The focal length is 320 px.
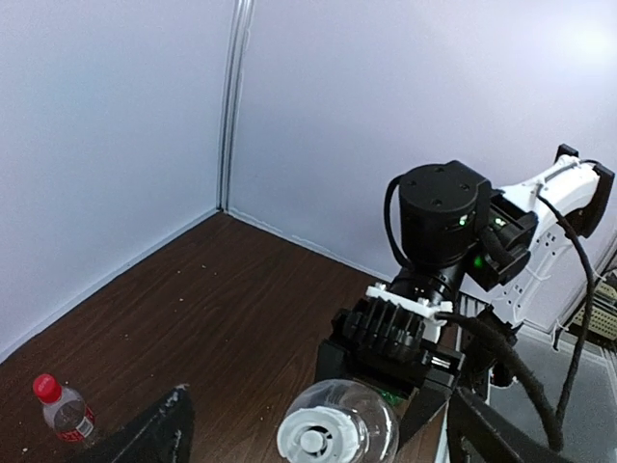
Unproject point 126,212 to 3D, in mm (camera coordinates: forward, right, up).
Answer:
(617, -410, 62)

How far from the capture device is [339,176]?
0.772 m

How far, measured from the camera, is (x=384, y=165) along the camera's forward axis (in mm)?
713

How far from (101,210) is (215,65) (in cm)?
43.7

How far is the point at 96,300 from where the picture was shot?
1.780 feet

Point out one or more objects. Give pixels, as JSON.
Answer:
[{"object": "small clear bottle", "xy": [65, 417]}]

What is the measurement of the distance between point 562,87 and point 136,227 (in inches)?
37.77

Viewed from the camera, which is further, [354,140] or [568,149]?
[354,140]

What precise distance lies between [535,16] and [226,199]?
0.922 meters

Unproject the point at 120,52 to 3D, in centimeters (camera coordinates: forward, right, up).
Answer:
(44.7, -35.6, 34.2)

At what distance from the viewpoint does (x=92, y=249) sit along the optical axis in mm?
553

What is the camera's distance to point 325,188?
801 millimetres

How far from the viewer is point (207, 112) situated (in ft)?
2.429

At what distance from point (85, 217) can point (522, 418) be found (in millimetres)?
929

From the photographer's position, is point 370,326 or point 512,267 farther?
point 512,267

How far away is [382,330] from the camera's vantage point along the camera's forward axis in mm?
152

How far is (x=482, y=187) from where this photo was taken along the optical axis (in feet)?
0.695

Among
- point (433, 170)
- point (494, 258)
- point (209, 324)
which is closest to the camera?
point (433, 170)
